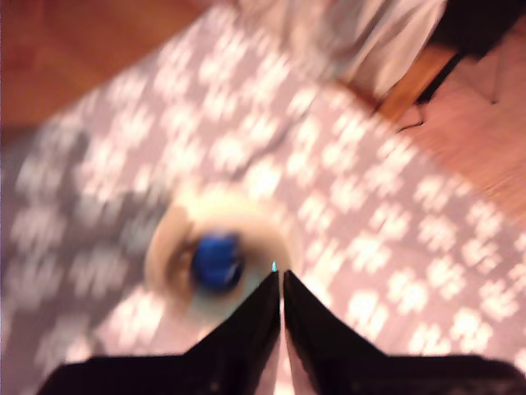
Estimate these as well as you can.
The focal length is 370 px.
A gripper closing on the dark blue capsule @ x=219, y=262 needs an opening of about 34mm.
The cup @ x=164, y=239 lies at a distance from the dark blue capsule @ x=219, y=262 of about 41mm.
